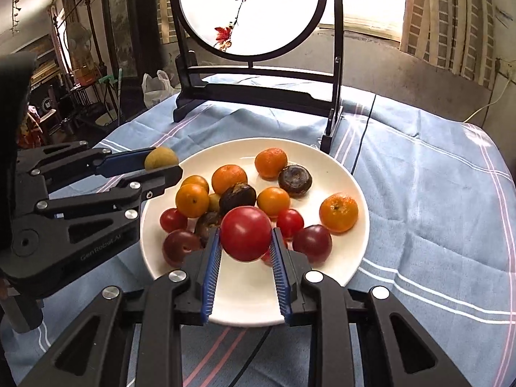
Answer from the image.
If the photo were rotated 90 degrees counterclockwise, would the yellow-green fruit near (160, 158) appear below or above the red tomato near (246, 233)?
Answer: Below
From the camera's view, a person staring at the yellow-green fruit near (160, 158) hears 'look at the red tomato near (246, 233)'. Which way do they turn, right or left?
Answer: Right
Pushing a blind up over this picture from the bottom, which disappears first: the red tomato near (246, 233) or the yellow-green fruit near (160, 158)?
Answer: The red tomato
